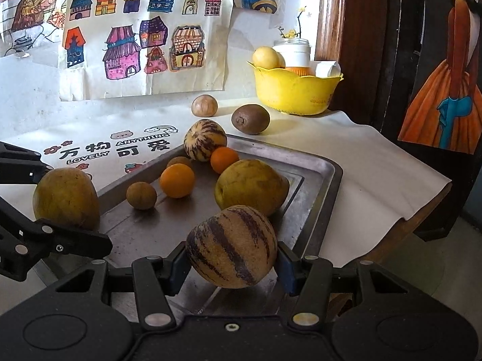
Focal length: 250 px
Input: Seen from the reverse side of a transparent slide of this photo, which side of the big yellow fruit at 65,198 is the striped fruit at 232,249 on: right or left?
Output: left
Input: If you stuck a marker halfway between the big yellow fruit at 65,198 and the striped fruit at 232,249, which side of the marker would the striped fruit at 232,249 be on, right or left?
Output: right
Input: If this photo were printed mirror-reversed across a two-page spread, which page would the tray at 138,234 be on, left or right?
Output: right
